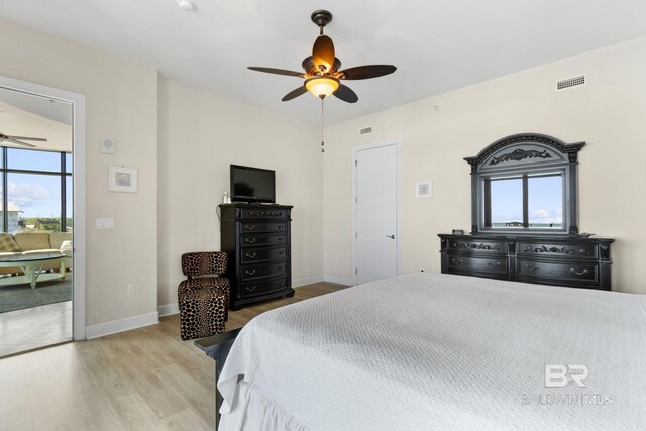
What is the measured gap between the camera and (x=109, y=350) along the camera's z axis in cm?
280

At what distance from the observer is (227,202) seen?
4383 millimetres

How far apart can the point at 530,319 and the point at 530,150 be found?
2.85 m

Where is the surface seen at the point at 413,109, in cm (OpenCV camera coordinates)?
(135, -159, 461)

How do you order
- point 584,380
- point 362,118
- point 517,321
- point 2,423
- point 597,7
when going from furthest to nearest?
point 362,118 > point 597,7 > point 2,423 > point 517,321 > point 584,380

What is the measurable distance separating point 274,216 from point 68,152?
2.38 m

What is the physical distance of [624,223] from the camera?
9.96 ft

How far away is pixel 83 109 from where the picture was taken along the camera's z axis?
3059mm

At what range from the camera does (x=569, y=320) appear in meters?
1.39

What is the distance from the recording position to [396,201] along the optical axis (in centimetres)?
482

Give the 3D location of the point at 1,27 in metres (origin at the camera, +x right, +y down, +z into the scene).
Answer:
(-2.78, -1.62, 2.66)

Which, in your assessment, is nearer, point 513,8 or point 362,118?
point 513,8

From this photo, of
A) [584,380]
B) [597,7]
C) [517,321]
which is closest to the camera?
[584,380]

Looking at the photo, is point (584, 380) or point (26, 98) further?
point (26, 98)

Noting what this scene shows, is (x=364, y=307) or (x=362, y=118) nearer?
(x=364, y=307)

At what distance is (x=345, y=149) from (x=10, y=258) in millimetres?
4514

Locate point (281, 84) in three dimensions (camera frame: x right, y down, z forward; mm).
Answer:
(-541, -1696, 3979)

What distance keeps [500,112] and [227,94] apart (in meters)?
3.59

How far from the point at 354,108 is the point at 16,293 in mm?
4607

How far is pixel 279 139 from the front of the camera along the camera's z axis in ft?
17.0

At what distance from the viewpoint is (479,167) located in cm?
392

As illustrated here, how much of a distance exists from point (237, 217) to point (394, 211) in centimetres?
238

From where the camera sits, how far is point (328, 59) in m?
2.34
